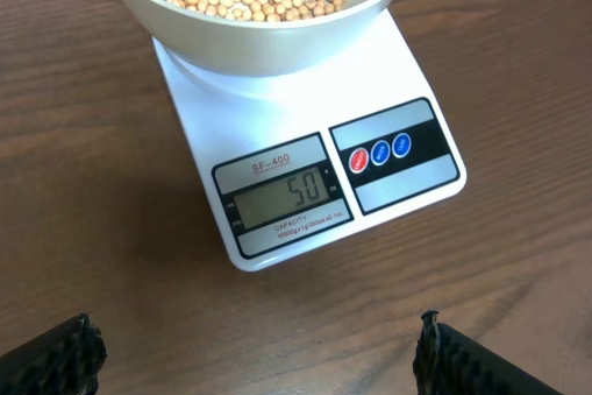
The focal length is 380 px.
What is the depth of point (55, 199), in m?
0.22
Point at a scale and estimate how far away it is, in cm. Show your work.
Location: (322, 146)
Edges: (195, 159), (425, 76)
Size in pixels = sqrt((425 - 195)**2 + (159 - 76)**2) = 245 px
True size ~ 15.1 cm
Depth = focal length * true size / size in pixels = 380 * 15.1 / 245 = 23.4 cm
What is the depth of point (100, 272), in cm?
21.5
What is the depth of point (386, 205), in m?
0.22
